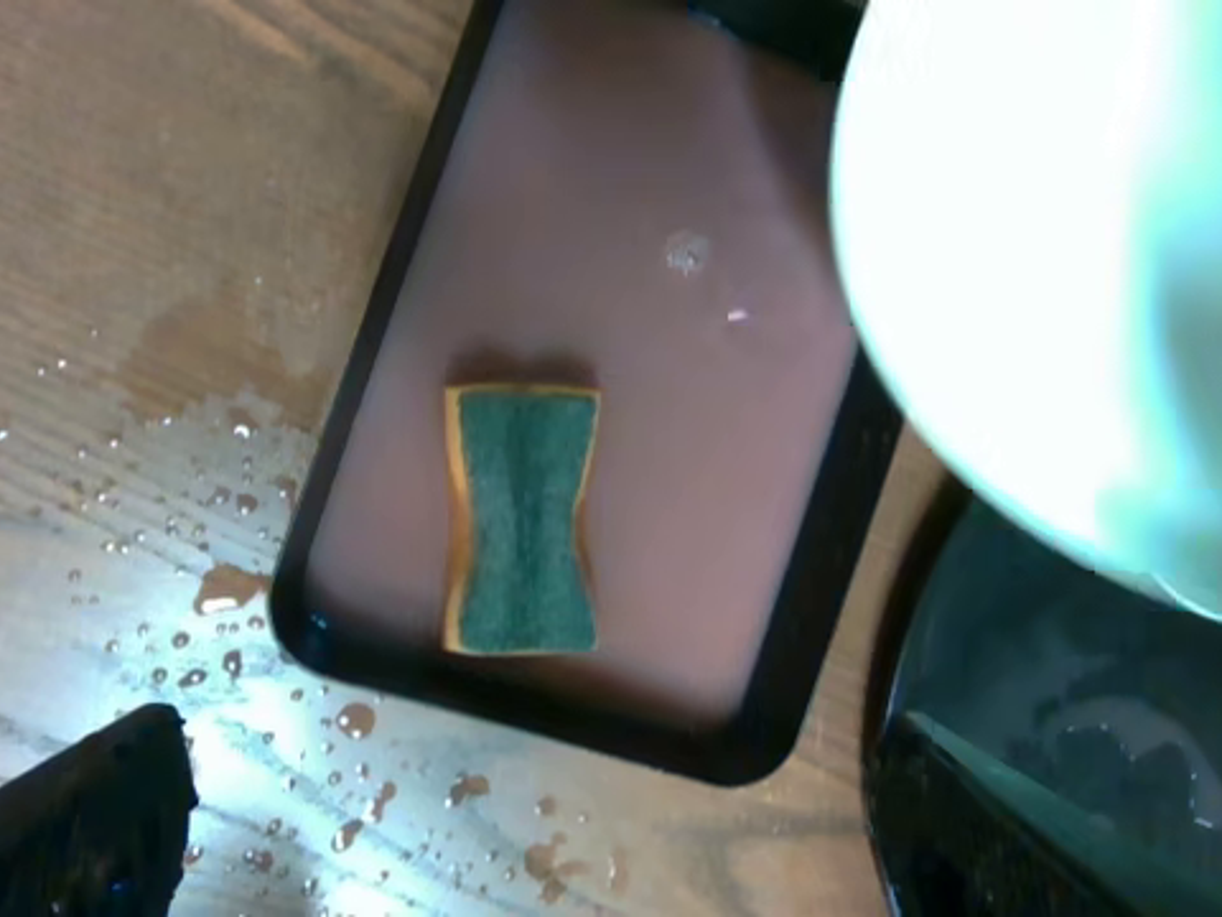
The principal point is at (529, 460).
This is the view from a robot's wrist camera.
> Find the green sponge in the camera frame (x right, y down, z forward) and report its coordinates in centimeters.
[-0.3, 2.0, 28.0]
